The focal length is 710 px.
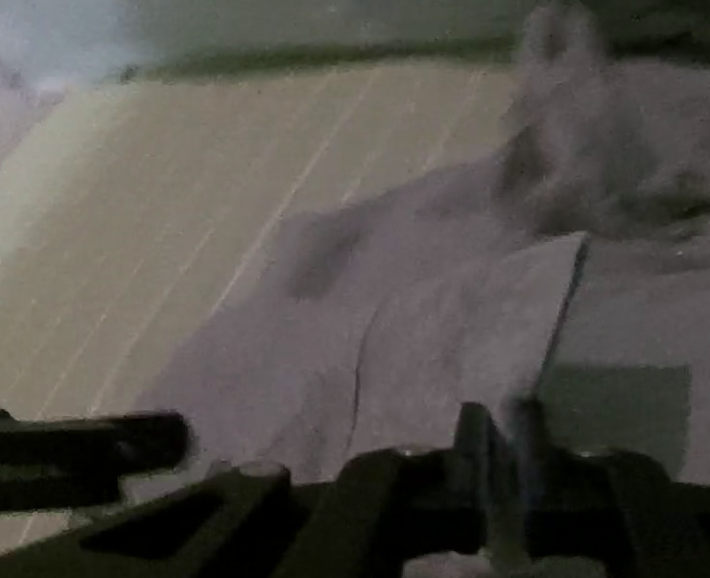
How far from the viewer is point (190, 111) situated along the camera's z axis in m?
0.513

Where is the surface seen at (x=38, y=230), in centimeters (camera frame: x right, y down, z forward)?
(-22.8, -3.7, 47.5)

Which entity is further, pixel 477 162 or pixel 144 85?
pixel 144 85

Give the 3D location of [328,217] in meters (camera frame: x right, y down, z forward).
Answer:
(-0.013, -0.035, 0.356)

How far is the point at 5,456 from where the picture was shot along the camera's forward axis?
15.2cm

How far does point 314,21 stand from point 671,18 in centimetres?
23.1

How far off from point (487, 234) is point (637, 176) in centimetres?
6.7

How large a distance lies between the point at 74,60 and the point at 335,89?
11.21 inches

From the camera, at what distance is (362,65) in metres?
0.474

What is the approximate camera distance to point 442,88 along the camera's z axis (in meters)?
0.417

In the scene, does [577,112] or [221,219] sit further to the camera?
[221,219]

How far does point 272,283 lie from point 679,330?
18.5cm

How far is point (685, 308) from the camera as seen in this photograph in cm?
22.8

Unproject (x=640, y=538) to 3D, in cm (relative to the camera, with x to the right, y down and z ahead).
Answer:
(2.9, 2.7, 6.9)

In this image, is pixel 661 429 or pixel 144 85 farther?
pixel 144 85

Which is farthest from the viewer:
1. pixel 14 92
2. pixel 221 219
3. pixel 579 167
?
pixel 14 92

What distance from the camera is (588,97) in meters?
0.277

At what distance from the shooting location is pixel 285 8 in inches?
17.79

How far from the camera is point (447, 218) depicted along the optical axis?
1.028 feet

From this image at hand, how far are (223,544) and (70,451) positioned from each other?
10.2 centimetres

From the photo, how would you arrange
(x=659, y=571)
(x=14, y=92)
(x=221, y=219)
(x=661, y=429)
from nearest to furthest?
1. (x=659, y=571)
2. (x=661, y=429)
3. (x=221, y=219)
4. (x=14, y=92)

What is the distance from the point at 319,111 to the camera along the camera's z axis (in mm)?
448

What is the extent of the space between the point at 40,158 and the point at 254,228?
293 mm
